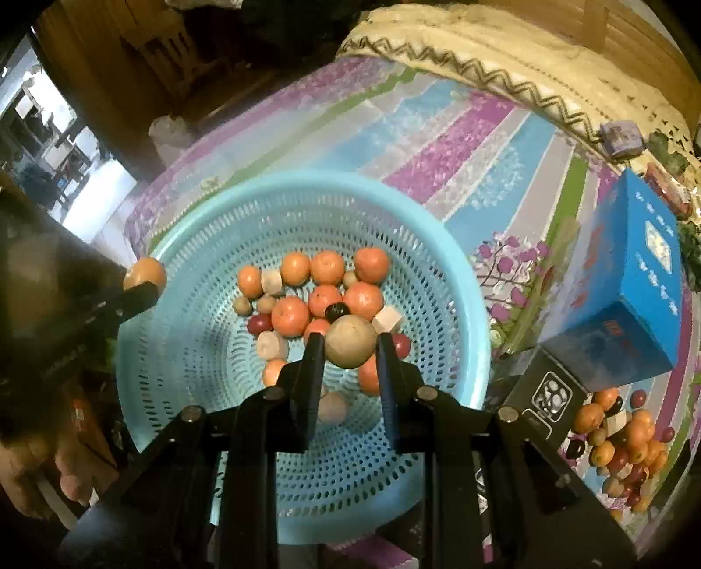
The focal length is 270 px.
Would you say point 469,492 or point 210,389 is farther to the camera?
point 210,389

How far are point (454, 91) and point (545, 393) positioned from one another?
627 mm

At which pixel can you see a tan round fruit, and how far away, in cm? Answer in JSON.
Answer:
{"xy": [351, 342], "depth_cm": 11.0}

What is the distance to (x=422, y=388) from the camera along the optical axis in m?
0.080

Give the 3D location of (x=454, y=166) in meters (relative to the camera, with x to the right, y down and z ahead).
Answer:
(0.174, -0.181, 0.380)

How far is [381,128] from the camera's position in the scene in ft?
1.420

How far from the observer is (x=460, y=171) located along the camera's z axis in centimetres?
37.4

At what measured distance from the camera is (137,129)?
0.841 m

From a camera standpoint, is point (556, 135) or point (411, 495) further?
point (556, 135)

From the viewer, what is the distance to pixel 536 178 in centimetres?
34.8

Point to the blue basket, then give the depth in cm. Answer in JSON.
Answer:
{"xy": [475, 350], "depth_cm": 17.0}

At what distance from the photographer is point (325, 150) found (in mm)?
422

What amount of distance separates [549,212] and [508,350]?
0.246 m

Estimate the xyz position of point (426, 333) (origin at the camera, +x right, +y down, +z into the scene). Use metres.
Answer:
(0.077, 0.053, 0.246)

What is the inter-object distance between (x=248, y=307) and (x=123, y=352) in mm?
162

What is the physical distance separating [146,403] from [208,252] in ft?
0.622

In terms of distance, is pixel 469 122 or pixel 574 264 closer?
pixel 574 264

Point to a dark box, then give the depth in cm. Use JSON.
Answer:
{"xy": [543, 394], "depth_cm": 14.9}

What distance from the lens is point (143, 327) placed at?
230 mm

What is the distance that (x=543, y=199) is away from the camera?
0.330 metres
